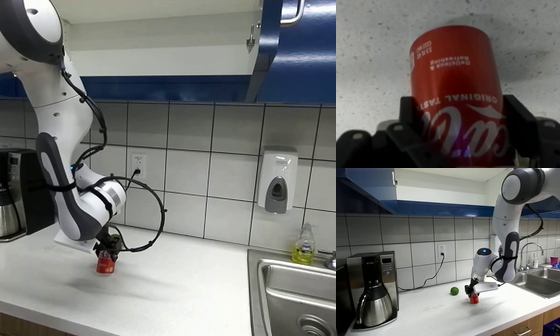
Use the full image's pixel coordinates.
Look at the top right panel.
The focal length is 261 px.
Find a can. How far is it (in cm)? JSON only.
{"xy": [453, 67], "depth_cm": 15.0}
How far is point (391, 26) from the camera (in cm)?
18.1
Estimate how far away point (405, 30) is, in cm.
18.3
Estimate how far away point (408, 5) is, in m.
0.170
